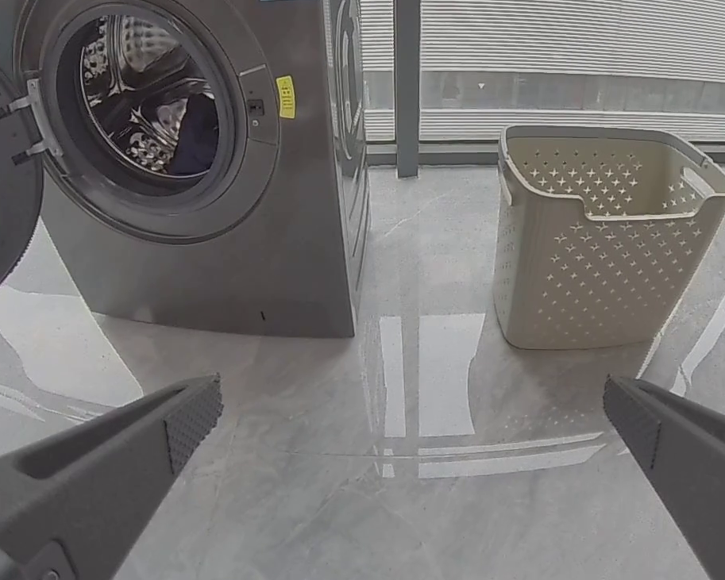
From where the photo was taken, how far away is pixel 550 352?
0.741 m

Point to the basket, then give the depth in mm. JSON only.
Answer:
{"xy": [609, 233], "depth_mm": 533}

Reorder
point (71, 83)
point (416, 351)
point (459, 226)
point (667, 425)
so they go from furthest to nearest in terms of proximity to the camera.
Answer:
point (459, 226), point (416, 351), point (71, 83), point (667, 425)

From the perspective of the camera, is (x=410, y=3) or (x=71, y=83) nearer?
(x=71, y=83)

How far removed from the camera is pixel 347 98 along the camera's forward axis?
0.577 meters

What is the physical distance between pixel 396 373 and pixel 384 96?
32.06 inches

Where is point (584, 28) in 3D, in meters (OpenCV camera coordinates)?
(0.667, -0.749, 0.946)

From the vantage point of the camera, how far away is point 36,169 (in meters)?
0.545

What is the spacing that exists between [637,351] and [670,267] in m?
0.206

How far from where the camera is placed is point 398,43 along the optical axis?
948mm

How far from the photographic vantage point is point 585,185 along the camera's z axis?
73.2cm

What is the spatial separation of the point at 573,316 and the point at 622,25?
3.172 feet

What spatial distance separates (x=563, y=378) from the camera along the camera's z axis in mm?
698

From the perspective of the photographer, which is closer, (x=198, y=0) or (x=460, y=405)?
(x=198, y=0)

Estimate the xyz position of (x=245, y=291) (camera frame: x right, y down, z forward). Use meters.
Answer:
(-0.203, 0.007, 0.725)

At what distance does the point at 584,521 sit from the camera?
1.725 ft

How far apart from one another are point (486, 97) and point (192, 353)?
1073 millimetres

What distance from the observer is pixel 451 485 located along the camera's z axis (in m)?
0.598
